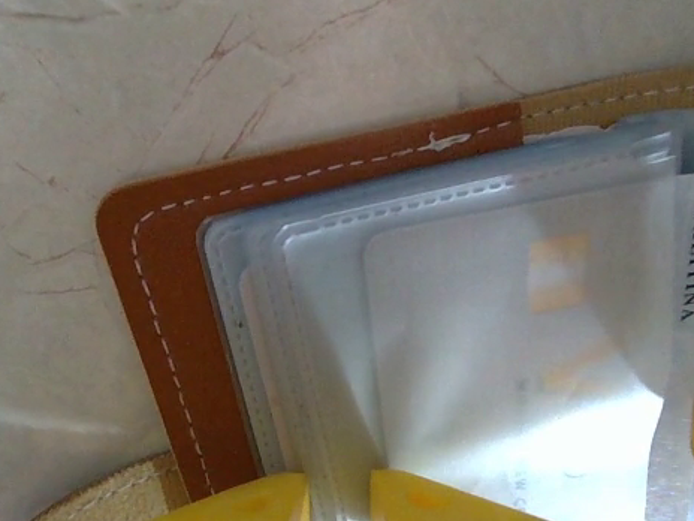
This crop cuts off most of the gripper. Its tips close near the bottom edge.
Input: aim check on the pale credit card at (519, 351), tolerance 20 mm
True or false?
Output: False
